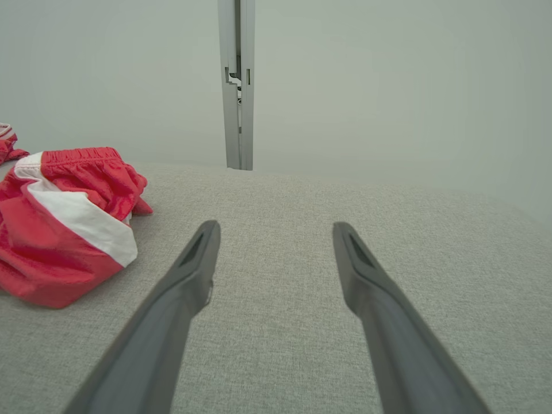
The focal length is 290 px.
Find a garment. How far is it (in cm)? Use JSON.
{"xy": [50, 242], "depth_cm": 21.4}
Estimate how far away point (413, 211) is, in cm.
38.3
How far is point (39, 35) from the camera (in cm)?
69.0
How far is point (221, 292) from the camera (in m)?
0.25
